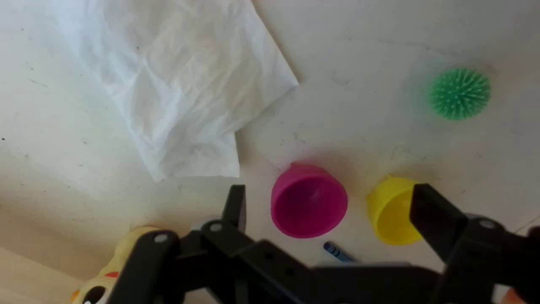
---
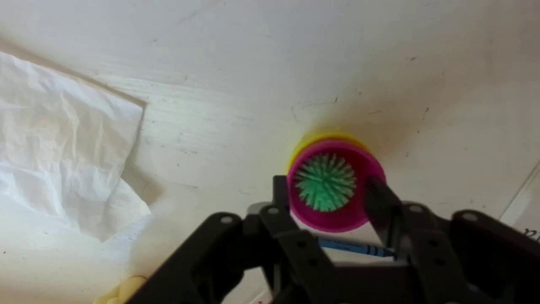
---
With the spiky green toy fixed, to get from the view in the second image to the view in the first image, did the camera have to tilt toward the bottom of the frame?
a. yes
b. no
a.
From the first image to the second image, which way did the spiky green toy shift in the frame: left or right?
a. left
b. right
a.
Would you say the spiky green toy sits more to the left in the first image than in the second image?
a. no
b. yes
a.
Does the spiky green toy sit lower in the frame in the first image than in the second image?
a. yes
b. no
b.
